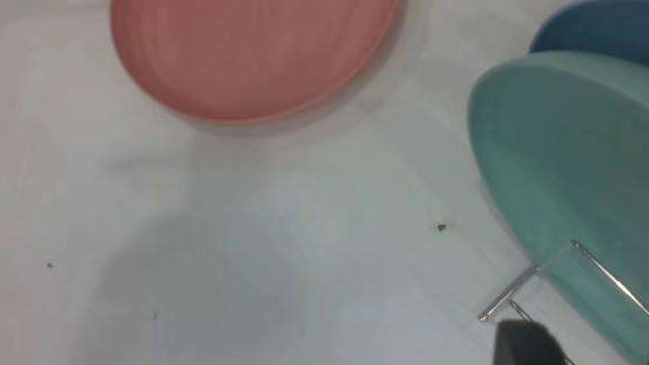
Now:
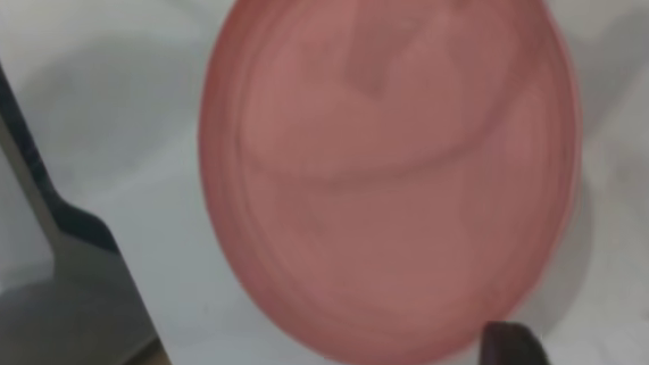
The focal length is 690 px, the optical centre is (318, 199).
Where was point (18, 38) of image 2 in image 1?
out of view
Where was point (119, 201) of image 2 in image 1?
out of view
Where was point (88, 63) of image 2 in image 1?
out of view
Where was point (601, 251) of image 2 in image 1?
[380, 193]
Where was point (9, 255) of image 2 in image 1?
out of view
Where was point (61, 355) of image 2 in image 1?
out of view
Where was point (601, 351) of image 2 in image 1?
[406, 272]
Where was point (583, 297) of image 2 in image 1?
[378, 234]
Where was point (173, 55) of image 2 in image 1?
out of view
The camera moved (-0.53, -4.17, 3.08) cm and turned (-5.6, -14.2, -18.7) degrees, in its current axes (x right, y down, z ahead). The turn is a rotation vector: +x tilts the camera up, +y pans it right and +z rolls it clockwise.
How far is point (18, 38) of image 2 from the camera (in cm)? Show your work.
In image 1: out of view, so can't triangulate
Depth ≈ 58.6 cm
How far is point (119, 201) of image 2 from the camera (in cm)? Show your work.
In image 1: out of view, so can't triangulate
Depth ≈ 48.8 cm
